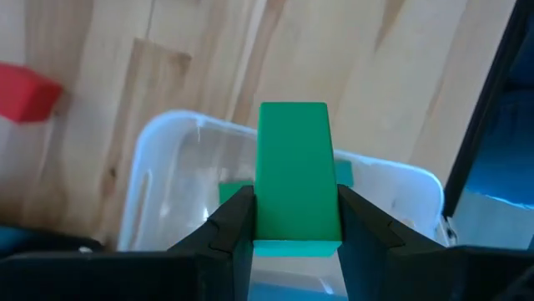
The distance of the red block at (30, 93) from the green block at (295, 188) is about eight inches.
Between the red block at (30, 93) and the green block at (295, 188), the object deeper in the scene is the red block.
To grasp the green block at (295, 188), the gripper must open about one inch.
